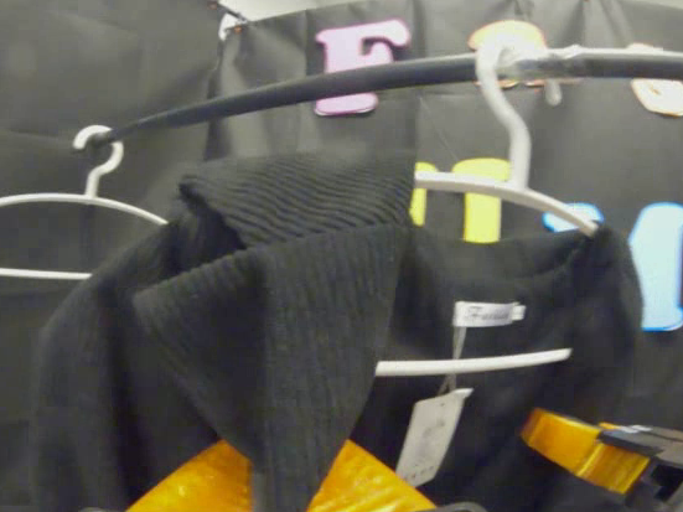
Input: How far back from the lens is the spot at pixel (x=40, y=130)?
Output: That's 65.4 centimetres.
Input: distance the spot at pixel (x=113, y=115) and the spot at pixel (x=164, y=175)
Output: Roughly 23.6 centimetres in a straight line.
Input: How far back from the lens is the spot at pixel (x=407, y=122)?
Output: Maybe 92.9 centimetres.
Input: how far the spot at pixel (x=407, y=122) from the spot at pixel (x=122, y=172)
Output: Looks like 73.7 centimetres.
Input: Identify the one closer to the camera: the spot at pixel (x=164, y=175) or the spot at pixel (x=113, y=115).
Output: The nearer one is the spot at pixel (x=113, y=115).
